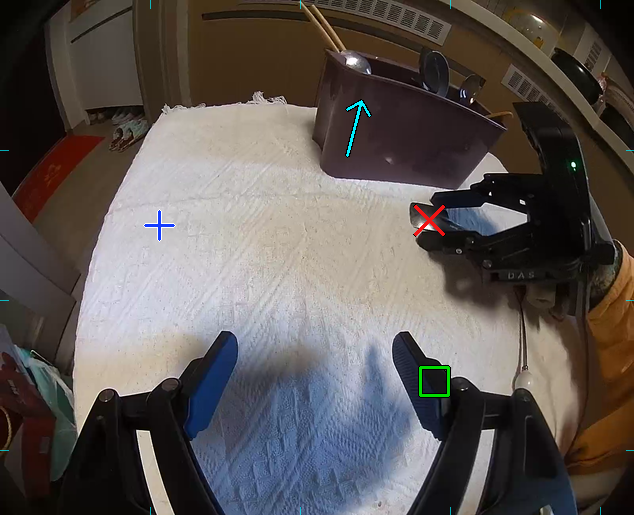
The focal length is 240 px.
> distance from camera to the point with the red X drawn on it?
0.209 m
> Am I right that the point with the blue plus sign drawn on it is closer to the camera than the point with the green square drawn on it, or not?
No
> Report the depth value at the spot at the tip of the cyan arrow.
0.142 m
